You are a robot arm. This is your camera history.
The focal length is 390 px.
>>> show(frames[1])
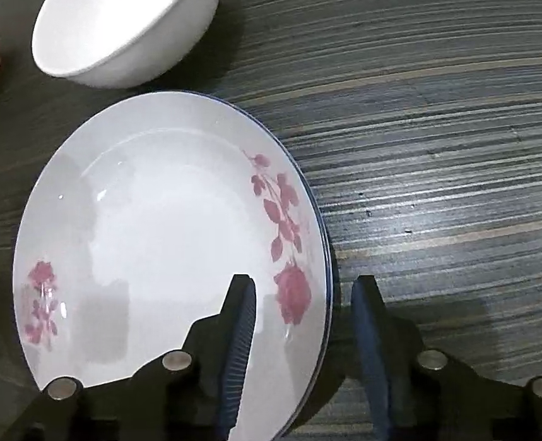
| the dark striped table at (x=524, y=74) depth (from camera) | 13.7 centimetres |
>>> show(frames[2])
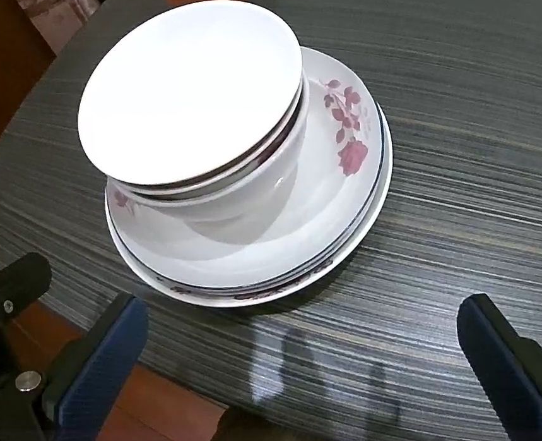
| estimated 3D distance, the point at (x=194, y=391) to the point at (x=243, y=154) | 14.2 centimetres |
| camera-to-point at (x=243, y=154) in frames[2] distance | 13.4 centimetres |
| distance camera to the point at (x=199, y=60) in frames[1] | 18.9 centimetres |
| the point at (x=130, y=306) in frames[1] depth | 17.2 centimetres |
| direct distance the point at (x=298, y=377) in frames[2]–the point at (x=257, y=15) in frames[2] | 17.9 centimetres |
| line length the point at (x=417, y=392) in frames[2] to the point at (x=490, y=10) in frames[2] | 31.9 centimetres |
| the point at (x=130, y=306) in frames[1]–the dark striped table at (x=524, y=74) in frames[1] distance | 20.7 centimetres |
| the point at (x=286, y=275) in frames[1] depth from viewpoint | 14.0 centimetres |
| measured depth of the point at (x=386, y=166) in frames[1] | 15.0 centimetres |
